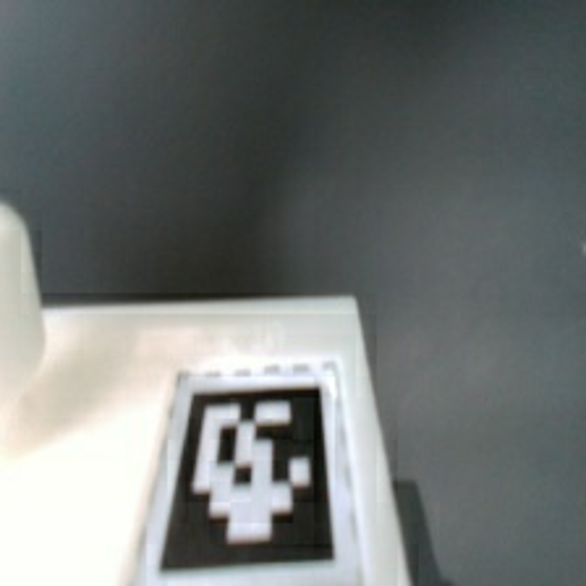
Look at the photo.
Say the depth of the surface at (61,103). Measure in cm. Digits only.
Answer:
11.3
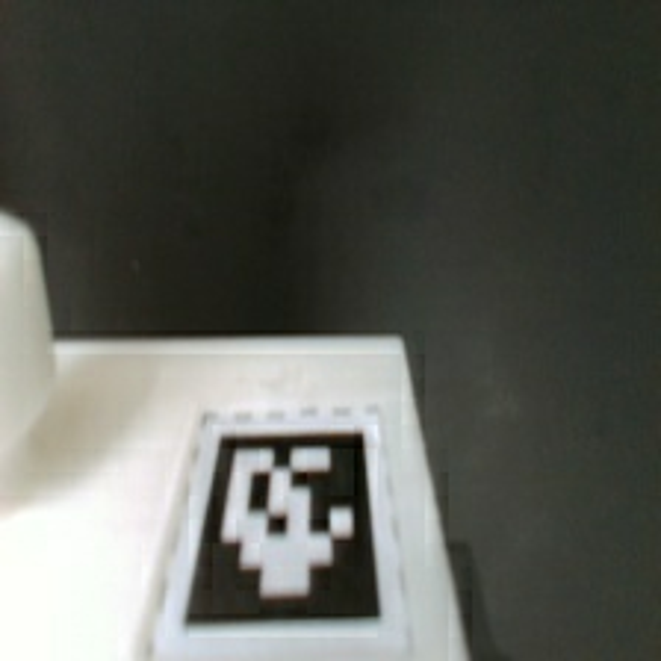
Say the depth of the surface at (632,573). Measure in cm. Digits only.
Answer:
15.7
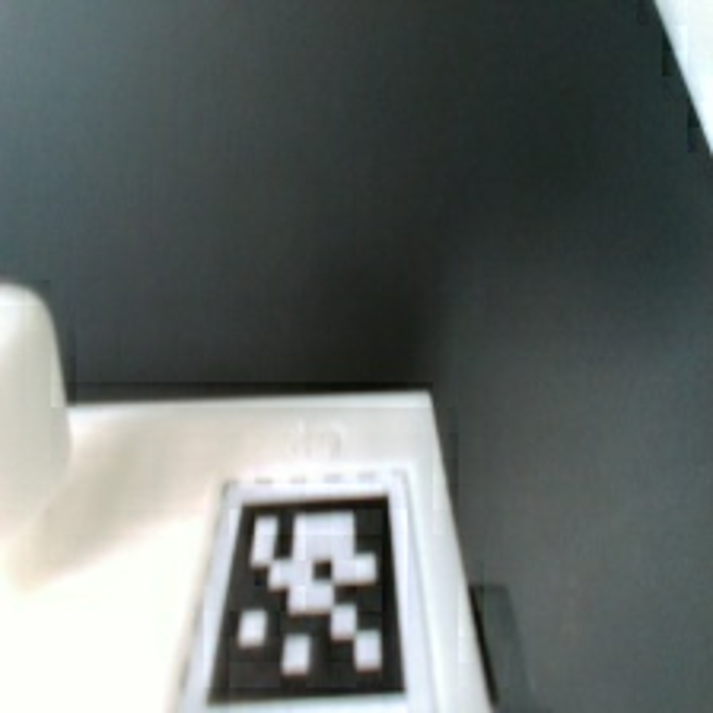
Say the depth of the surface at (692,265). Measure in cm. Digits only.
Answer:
9.9
